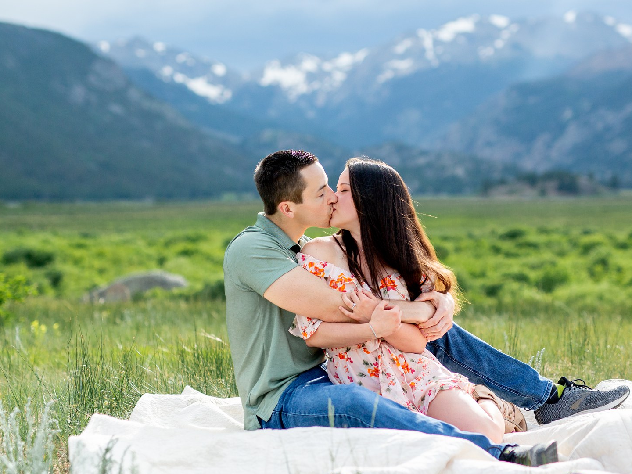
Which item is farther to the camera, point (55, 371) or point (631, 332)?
point (631, 332)

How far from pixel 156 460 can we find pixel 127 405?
1.46 meters

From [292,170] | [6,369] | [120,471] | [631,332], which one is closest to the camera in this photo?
[120,471]

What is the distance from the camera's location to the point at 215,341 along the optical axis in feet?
20.2

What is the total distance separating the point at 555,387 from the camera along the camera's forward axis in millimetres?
4264

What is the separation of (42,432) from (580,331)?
17.2ft

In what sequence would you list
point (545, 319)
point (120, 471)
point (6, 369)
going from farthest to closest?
point (545, 319) > point (6, 369) > point (120, 471)

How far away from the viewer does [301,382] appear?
377 cm

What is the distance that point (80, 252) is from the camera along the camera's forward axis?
32.9 m

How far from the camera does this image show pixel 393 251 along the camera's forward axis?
12.7 feet

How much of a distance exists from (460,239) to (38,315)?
30.1 metres

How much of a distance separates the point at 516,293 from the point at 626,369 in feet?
53.4

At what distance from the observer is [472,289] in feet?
74.8

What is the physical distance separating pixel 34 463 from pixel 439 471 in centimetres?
167

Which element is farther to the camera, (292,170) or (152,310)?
(152,310)

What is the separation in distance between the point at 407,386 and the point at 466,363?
59 centimetres

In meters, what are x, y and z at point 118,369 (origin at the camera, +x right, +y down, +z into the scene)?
(-1.39, 0.94, 5.18)

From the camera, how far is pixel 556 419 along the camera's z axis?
4.27 metres

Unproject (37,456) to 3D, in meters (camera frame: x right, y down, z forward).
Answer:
(-1.15, 0.91, 3.04)

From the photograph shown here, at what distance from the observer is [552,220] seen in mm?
63064

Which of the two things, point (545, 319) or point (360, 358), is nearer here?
point (360, 358)

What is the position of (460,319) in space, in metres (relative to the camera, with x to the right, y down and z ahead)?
(2.00, 1.15, 10.08)

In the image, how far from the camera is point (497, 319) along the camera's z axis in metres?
9.48
